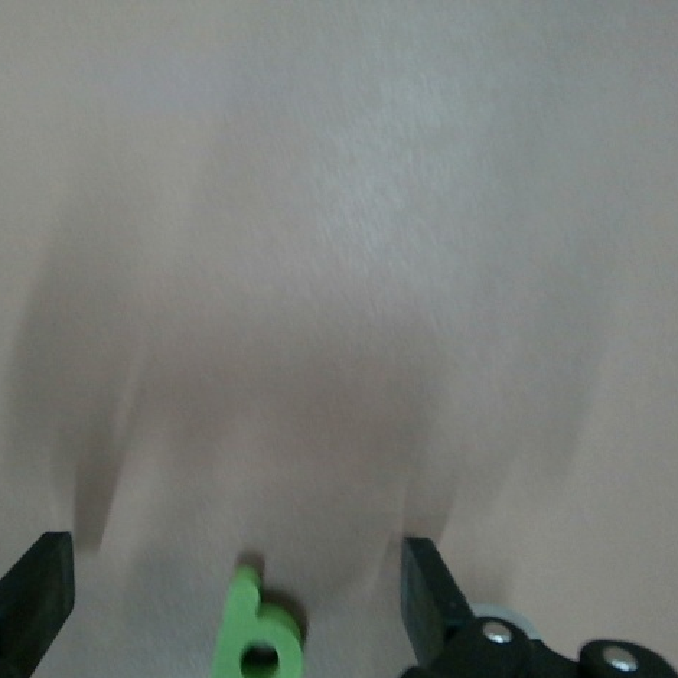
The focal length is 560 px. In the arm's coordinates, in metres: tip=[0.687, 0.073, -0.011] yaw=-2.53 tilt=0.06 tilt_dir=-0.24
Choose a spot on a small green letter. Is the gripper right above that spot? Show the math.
Small green letter: pixel (260, 649)
Going straight down, the gripper lands at: (239, 563)
Gap right in the image ≈ 0.005 m
Gap up in the image ≈ -0.022 m
Image right, in the arm's axes = (cos(yaw), sin(yaw)) = (cos(-2.53), sin(-2.53)) = (-0.819, -0.574)
Image up, in the arm's axes = (-sin(yaw), cos(yaw)) = (0.574, -0.819)
Move = gap right × image right + gap up × image up = 0.005 × (-0.819, -0.574) + (-0.022) × (0.574, -0.819) = (-0.017, 0.015) m
Goal = tip + move = (0.687, 0.073) + (-0.017, 0.015) = (0.670, 0.088) m
Distance to move = √((-0.017)² + 0.015²) = 0.023 m
Lined up (within 0.02 m)? 0.023 ≥ 0.02, so no
